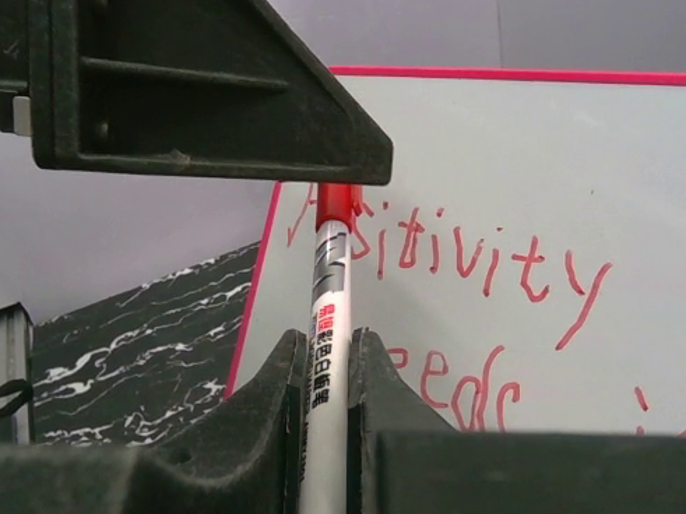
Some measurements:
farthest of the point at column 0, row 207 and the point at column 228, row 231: the point at column 228, row 231
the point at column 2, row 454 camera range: 34 mm
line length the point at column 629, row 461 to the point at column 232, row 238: 821 mm
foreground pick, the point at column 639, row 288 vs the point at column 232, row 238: the point at column 639, row 288
